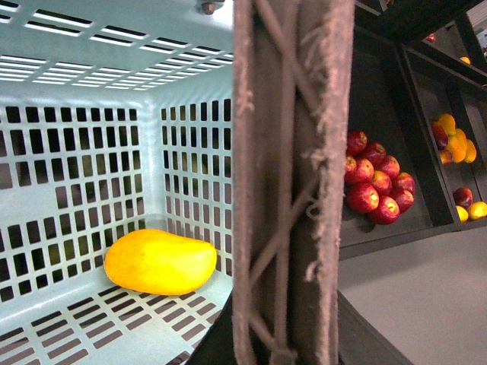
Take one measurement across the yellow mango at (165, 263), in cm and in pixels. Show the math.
True span ≈ 10.8 cm
Edge pixels: (107, 252), (212, 273)
Span in the image = √((212 − 107)² + (273 − 252)²) = 107 px
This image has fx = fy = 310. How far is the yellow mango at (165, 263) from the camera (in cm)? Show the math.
Distance from the camera = focal length × true span / span in the image = 310 × 10.8 / 107 = 31.3 cm
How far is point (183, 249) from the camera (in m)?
0.301
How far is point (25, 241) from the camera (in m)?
0.273
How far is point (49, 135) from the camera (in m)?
0.284
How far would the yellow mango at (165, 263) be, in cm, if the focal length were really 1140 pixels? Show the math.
Distance from the camera = focal length × true span / span in the image = 1140 × 10.8 / 107 = 115.1 cm
